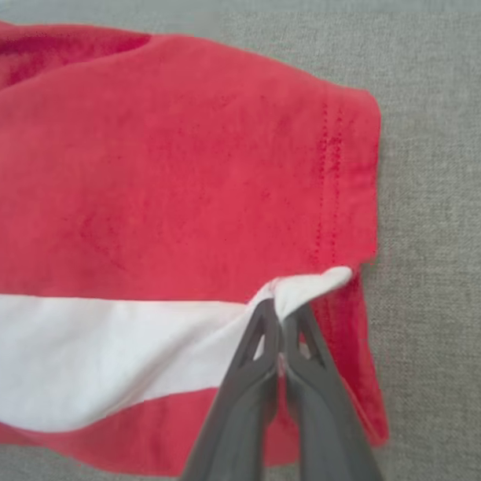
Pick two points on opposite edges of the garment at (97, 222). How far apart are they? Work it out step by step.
True span ≈ 14.6 cm
Endpoints: (73, 456), (118, 31)
Span in pixels = √((118 - 73)² + (456 - 31)²) = 427 px
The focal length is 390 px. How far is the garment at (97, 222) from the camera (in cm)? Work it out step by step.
Depth = focal length × true span / span in pixels = 390 × 14.6 / 427 = 13.3 cm
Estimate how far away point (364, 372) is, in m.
0.118
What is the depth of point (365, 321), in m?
0.124
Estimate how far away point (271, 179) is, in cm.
13.0
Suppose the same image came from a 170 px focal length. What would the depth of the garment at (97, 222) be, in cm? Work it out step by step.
Depth = focal length × true span / span in pixels = 170 × 14.6 / 427 = 5.8 cm
